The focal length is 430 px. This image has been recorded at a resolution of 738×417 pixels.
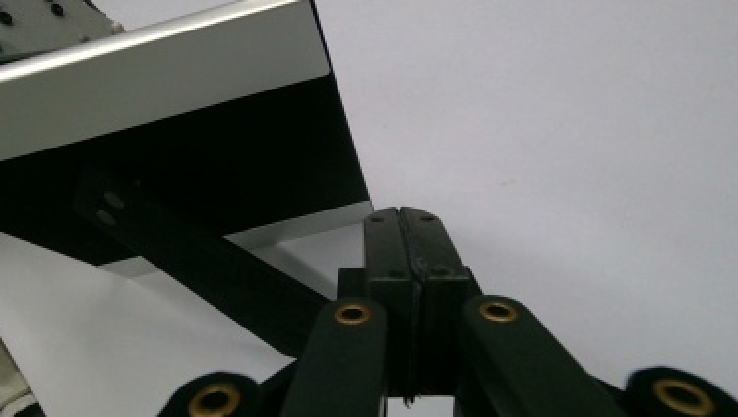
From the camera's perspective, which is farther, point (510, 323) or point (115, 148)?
point (115, 148)

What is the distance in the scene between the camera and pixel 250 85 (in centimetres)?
13.4

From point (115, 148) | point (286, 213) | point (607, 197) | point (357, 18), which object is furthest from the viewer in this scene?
point (357, 18)

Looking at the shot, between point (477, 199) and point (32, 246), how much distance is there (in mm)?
298

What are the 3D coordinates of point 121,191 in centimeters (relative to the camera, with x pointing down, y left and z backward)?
(-0.6, 9.3, -15.8)

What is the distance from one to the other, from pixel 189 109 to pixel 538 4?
320mm

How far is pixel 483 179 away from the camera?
25.9cm

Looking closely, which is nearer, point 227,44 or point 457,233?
point 227,44

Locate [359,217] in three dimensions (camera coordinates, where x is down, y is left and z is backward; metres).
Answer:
(0.005, 0.006, -0.245)

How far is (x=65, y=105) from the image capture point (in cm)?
12.6

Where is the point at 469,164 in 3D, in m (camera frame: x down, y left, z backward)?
(-0.027, -0.062, -0.267)

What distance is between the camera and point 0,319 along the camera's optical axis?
0.258 meters

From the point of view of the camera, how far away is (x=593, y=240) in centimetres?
22.6

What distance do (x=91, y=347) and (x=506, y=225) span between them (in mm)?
244

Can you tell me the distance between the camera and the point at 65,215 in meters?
0.176

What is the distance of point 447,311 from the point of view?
7.8cm

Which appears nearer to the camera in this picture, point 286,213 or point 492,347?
point 492,347

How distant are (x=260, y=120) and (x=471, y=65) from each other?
21.9 cm

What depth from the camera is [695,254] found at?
215 mm

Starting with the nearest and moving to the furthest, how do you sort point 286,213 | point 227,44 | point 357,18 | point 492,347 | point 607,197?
point 492,347 → point 227,44 → point 286,213 → point 607,197 → point 357,18

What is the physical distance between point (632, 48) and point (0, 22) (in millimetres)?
368

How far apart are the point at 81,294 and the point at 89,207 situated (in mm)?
127

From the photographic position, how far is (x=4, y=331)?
0.828 ft
